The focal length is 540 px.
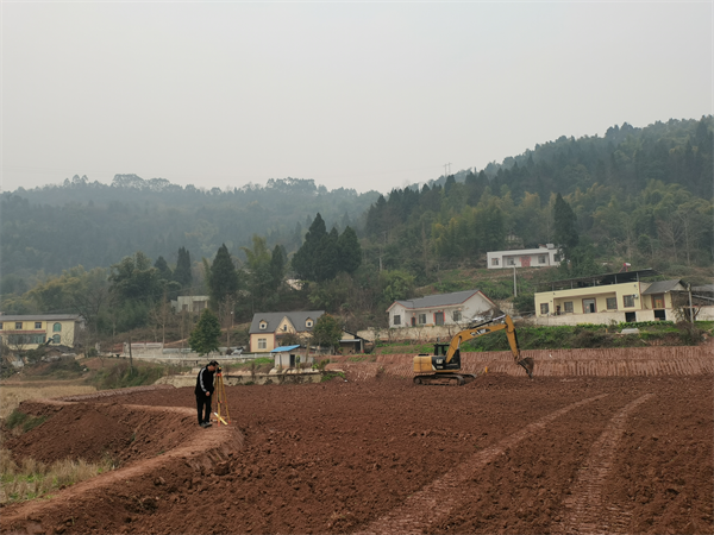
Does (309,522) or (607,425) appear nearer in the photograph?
(309,522)

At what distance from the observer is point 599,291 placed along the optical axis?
4428 cm

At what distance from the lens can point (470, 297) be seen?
51.0 m

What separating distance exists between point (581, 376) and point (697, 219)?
57.9m

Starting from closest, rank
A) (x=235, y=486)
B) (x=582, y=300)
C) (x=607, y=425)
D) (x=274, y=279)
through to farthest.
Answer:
(x=235, y=486) < (x=607, y=425) < (x=582, y=300) < (x=274, y=279)

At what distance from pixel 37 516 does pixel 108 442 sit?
30.6 feet

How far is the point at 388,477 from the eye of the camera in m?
8.80

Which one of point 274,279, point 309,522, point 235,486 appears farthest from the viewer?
point 274,279

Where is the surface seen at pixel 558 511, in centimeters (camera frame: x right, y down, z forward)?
(260, 316, 695)

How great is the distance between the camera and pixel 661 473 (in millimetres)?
8047

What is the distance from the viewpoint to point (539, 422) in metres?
13.3

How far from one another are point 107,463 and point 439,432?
7884 millimetres

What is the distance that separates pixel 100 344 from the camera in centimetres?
6500

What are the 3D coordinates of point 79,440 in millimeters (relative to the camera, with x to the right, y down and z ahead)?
(-7916, 4933, 15328)

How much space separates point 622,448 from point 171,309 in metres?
70.9

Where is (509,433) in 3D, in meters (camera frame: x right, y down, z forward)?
(3.41, 3.70, 12.01)

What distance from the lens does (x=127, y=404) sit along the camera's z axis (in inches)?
770

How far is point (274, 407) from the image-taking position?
60.0ft

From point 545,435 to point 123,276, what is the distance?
243ft

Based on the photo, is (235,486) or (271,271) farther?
(271,271)

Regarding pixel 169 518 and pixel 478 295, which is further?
pixel 478 295

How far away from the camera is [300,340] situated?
51.8m

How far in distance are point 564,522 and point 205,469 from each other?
577cm
